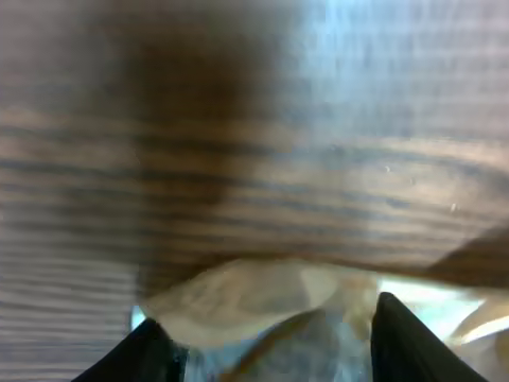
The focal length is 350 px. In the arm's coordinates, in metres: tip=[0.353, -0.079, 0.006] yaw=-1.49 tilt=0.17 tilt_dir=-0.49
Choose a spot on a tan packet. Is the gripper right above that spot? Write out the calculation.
Tan packet: pixel (253, 292)
Spot straight below the gripper: (271, 302)
Gap right in the image ≈ -0.005 m
Gap up in the image ≈ 0.001 m
Image right, in the arm's axes = (cos(yaw), sin(yaw)) = (cos(-1.49), sin(-1.49)) = (0.081, -0.997)
Image up, in the arm's axes = (-sin(yaw), cos(yaw)) = (0.997, 0.081)
Move = gap right × image right + gap up × image up = -0.005 × (0.081, -0.997) + 0.001 × (0.997, 0.081) = (0.001, 0.005) m
Goal = tip + move = (0.353, -0.079) + (0.001, 0.005) = (0.354, -0.074) m
Length of the move = √(0.001² + 0.005²) = 0.005 m
Lined up (within 0.02 m)? 0.005 < 0.02, so yes
